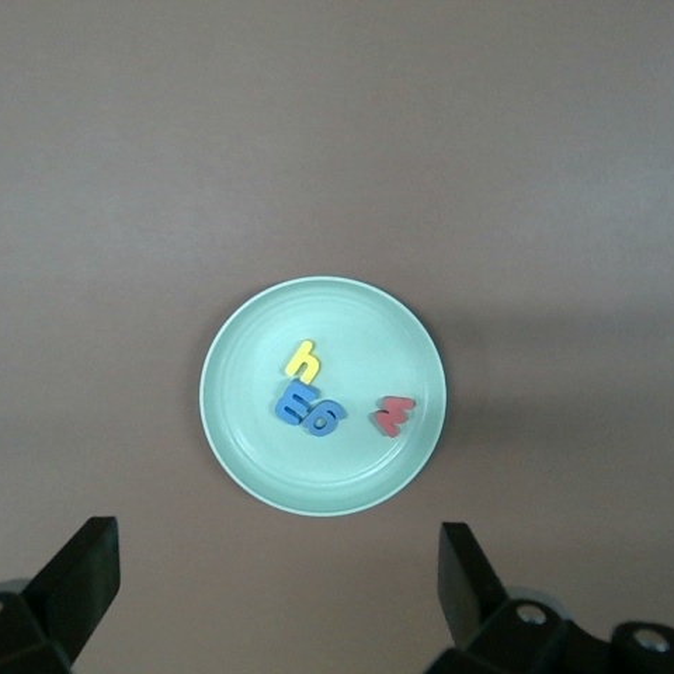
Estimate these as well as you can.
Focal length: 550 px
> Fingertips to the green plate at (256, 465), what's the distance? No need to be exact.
31 cm
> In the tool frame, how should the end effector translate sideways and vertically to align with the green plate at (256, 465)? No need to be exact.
left 4 cm, down 7 cm
